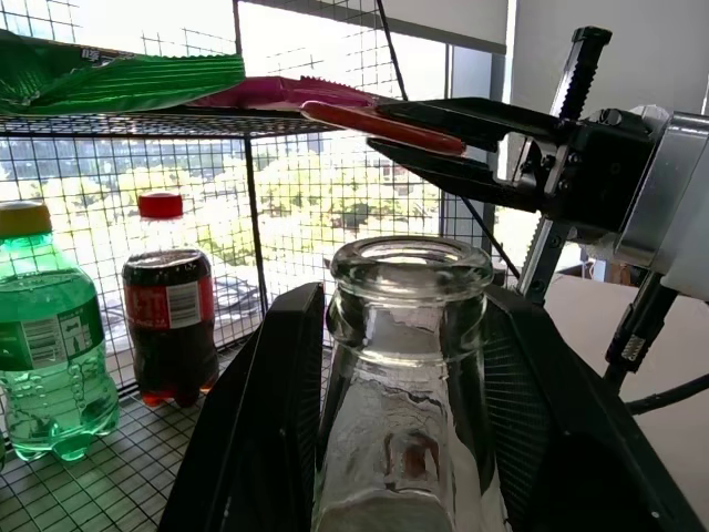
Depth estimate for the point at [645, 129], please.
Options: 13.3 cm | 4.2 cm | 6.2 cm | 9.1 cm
13.3 cm
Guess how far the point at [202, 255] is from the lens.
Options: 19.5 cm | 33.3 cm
33.3 cm
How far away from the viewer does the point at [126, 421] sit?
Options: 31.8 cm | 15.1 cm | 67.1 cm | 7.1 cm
31.8 cm
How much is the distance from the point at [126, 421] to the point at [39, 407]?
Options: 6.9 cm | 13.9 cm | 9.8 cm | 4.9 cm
6.9 cm
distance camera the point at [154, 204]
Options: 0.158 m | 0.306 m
0.306 m
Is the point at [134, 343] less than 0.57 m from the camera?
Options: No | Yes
Yes
